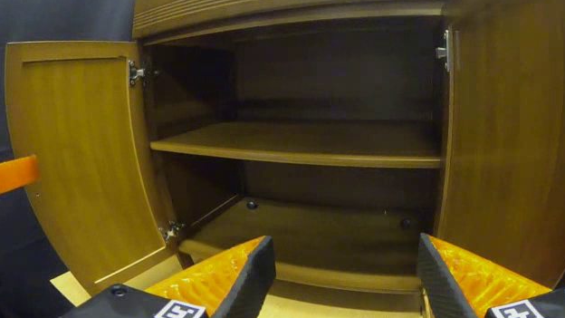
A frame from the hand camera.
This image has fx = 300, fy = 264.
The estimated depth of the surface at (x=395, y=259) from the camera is 536 mm.
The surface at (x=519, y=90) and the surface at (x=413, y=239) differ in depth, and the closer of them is the surface at (x=519, y=90).
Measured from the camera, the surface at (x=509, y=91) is 138 mm away.
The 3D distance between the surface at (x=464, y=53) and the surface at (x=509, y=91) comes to 105 mm.
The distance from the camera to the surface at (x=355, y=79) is 676 mm.
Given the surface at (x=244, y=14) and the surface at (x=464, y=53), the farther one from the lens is the surface at (x=244, y=14).
